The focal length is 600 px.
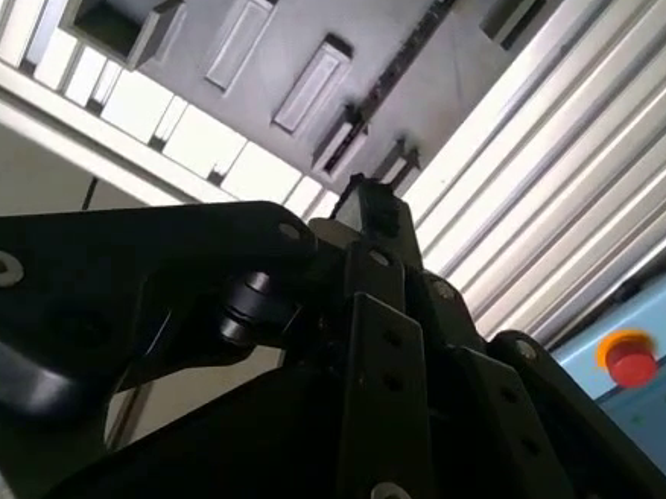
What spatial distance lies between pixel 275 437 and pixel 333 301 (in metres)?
0.035

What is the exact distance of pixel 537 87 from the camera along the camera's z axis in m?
0.331

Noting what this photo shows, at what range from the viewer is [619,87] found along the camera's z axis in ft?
1.077

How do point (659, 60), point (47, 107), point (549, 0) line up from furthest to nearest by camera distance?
point (47, 107) > point (659, 60) > point (549, 0)

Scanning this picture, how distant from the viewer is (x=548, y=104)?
0.335 m

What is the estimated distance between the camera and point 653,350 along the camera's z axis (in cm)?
38.3

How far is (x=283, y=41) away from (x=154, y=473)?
0.284m

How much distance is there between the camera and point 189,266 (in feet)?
0.308

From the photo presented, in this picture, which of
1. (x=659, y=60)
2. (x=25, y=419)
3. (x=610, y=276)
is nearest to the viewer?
(x=25, y=419)

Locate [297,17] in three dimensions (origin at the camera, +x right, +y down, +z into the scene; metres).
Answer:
(-0.018, -0.120, 0.309)

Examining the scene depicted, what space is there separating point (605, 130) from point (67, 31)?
290 millimetres

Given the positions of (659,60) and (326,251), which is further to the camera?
(659,60)

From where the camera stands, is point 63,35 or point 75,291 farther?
point 63,35

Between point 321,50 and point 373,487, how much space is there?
27.8 centimetres

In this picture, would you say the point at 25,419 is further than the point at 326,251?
No

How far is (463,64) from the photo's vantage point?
1.047 ft

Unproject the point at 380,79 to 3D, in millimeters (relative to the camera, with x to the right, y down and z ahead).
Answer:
(26, -92, 324)

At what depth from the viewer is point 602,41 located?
0.316 metres

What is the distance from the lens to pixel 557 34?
315 millimetres

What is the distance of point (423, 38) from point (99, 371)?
11.09 inches

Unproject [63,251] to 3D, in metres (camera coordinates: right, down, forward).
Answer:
(-0.037, 0.000, 0.083)

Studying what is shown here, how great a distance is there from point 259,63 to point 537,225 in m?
0.197

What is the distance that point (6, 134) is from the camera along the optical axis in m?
0.361
